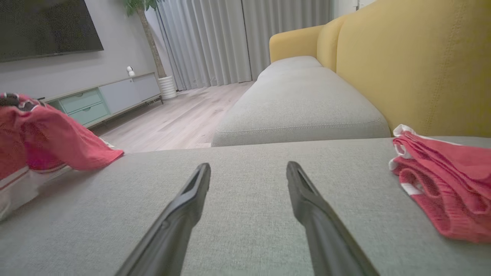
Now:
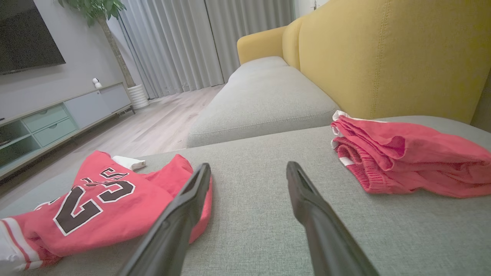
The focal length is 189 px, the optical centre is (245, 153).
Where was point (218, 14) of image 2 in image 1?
[253, 10]
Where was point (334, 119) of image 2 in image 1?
[396, 134]
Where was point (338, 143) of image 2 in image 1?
[399, 165]
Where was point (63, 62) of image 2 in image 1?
[102, 49]
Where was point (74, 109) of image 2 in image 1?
[107, 95]
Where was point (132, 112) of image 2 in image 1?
[161, 102]
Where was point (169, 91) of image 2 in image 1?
[197, 84]
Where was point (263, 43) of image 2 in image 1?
[297, 42]
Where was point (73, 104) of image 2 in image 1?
[107, 90]
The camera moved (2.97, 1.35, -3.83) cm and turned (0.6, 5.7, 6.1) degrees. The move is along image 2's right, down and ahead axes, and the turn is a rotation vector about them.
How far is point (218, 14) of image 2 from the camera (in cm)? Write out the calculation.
In image 1: (253, 10)
Lens distortion: small
Corrected for the turn = (253, 10) rotated by (-0.6, -5.7, -6.1) degrees = (219, 13)
Disparity in x = 219 - 218 = 1 px, too small to triangulate
Depth ≈ 317.1 cm
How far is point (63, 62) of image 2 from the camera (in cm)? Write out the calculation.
In image 1: (102, 49)
Lens distortion: too large to triangulate
Depth ≈ 221.3 cm
